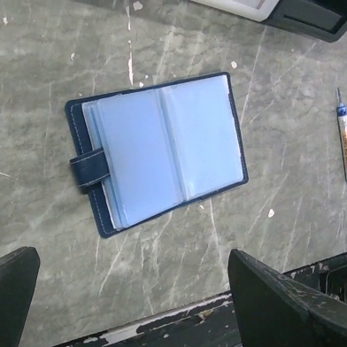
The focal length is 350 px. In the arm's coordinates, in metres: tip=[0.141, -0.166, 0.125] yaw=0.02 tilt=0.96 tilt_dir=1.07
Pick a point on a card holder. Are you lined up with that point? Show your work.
Card holder: pixel (160, 151)
Spot straight below the gripper: (53, 230)
Gap right in the picture ≈ 0.083 m
Gap up in the picture ≈ 0.059 m
Picture right, in the arm's axes = (cos(yaw), sin(yaw)) = (cos(0.02), sin(0.02)) = (1.000, 0.020)
Picture up, in the arm's axes = (-sin(yaw), cos(yaw)) = (-0.020, 1.000)
Move = gap right × picture right + gap up × picture up = 0.083 × (1.000, 0.020) + 0.059 × (-0.020, 1.000) = (0.082, 0.061) m
Goal = tip + move = (0.141, -0.166) + (0.082, 0.061) = (0.223, -0.105) m
Distance to move = √(0.082² + 0.061²) = 0.102 m
Lined up (within 0.02 m)? 0.102 ≥ 0.02, so no
